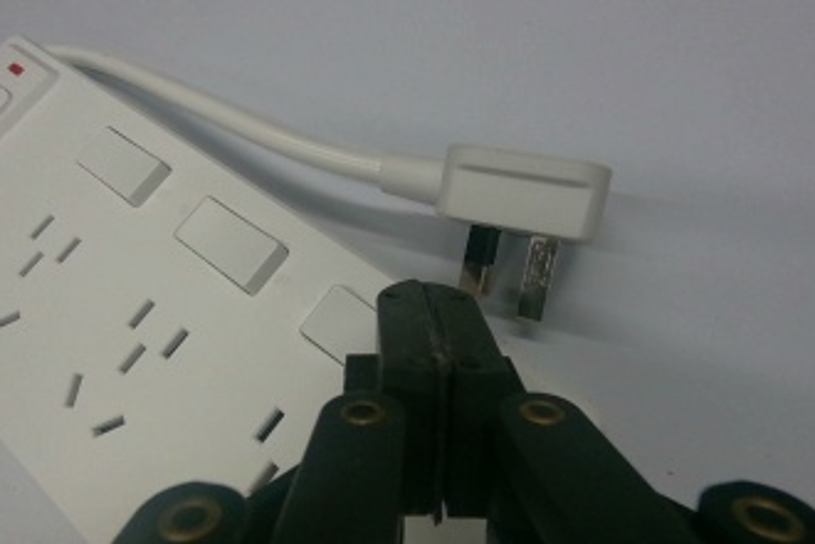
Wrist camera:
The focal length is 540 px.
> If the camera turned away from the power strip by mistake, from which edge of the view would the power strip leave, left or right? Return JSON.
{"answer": "left"}
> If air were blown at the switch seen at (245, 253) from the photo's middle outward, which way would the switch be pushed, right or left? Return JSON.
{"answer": "left"}
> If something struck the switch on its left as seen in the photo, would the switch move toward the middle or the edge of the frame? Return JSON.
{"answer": "the middle"}
